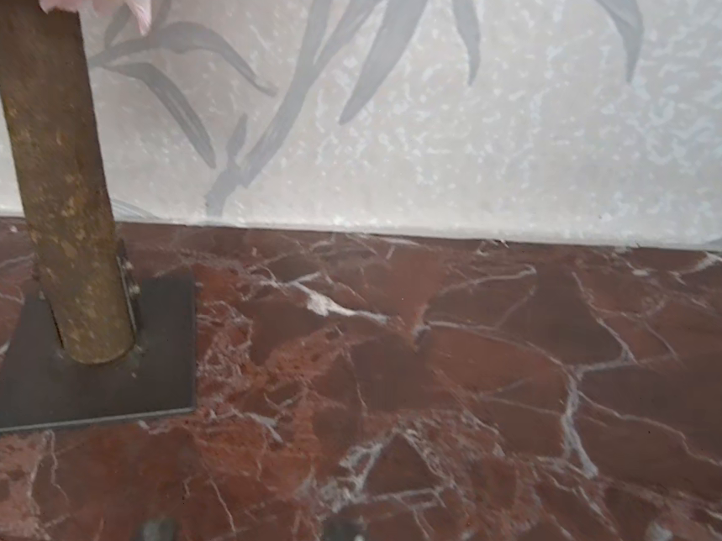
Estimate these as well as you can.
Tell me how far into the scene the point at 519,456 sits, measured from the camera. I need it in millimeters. 374
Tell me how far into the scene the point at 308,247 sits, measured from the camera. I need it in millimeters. 523
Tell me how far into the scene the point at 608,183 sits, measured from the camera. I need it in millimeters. 566
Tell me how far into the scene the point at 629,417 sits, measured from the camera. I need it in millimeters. 406
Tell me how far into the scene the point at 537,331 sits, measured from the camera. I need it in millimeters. 461
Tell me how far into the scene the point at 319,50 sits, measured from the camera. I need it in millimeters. 494
